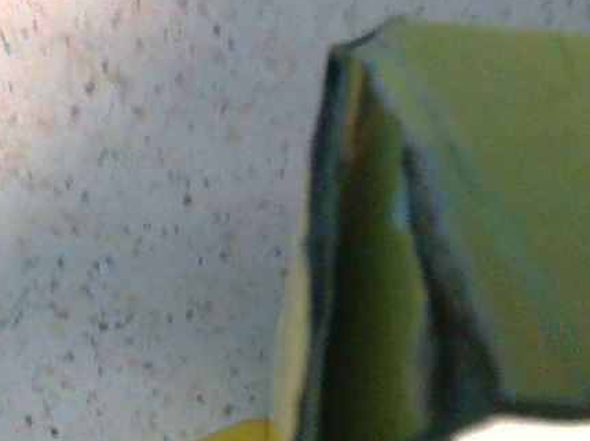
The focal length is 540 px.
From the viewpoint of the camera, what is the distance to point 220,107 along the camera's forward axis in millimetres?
143

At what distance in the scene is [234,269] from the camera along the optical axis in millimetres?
142

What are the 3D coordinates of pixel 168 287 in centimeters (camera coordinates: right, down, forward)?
(-3.3, 1.8, 14.0)

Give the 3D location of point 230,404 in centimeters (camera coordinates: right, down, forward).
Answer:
(-1.7, 4.9, 14.0)

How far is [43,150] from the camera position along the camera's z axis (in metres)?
0.137

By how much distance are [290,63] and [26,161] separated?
7.4cm

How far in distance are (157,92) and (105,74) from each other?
0.014m

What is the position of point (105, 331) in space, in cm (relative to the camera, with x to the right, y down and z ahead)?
(-5.0, 2.9, 13.7)

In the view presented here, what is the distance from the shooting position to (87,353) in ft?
0.447

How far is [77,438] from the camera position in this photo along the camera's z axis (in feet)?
0.442

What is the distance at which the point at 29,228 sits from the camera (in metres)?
0.136

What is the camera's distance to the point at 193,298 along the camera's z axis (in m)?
0.140

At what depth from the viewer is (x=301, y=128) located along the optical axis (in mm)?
146

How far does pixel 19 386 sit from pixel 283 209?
0.083 m

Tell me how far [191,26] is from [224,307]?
75mm

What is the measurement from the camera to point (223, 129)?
0.470 feet

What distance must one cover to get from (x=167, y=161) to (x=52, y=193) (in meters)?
0.031

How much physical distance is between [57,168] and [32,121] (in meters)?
0.014
